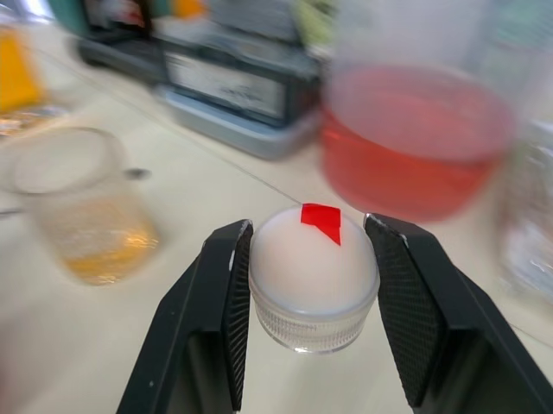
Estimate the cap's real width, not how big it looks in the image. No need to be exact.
Around 0.03 m, I'd say.
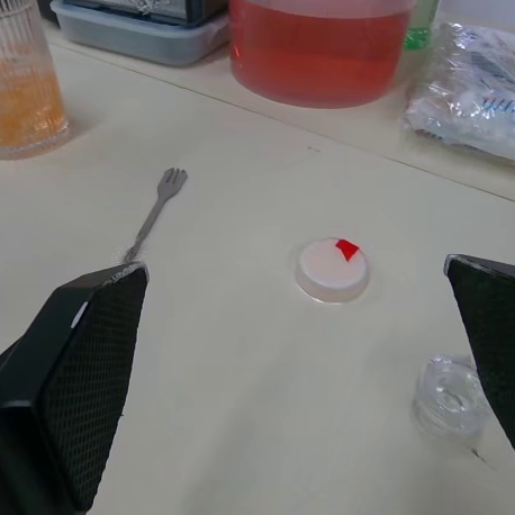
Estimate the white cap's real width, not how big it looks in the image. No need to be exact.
Around 0.04 m, I'd say.
